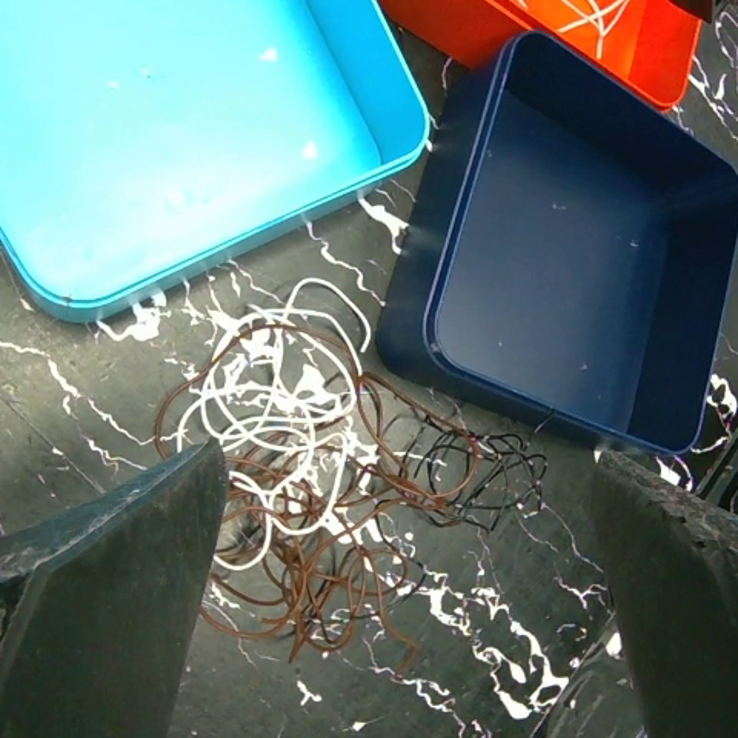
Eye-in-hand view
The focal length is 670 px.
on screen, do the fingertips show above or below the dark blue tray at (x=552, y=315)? Below
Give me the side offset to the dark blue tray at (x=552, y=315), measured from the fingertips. 8.7 centimetres right
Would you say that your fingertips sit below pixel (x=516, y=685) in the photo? No
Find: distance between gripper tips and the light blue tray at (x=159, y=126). 23.3 centimetres
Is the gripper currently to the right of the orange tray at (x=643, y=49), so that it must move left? No
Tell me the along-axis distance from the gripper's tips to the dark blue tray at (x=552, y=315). 20.3 centimetres
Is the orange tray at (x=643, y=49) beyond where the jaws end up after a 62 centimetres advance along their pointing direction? No
